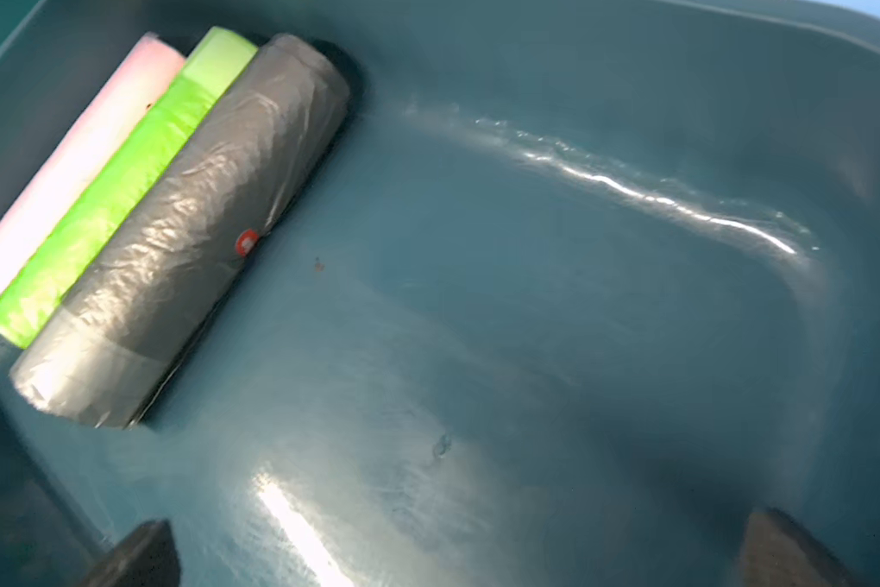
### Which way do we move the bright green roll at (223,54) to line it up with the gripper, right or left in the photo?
Right

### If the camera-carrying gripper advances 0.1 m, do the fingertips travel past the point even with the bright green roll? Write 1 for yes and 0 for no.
0

